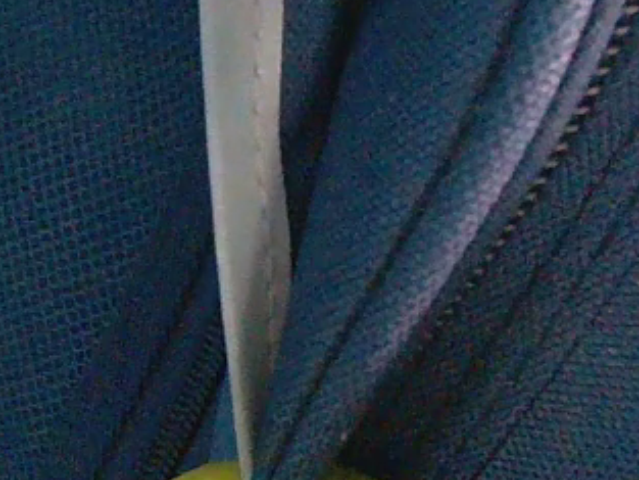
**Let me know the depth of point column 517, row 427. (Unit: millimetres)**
93 mm

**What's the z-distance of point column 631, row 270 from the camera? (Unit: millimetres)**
92 mm

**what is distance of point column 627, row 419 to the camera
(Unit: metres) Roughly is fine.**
0.09 m

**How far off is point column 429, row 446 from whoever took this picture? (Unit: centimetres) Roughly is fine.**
9 cm

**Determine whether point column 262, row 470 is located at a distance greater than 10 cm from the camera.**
Nope

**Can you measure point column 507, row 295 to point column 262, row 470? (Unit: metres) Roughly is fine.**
0.03 m

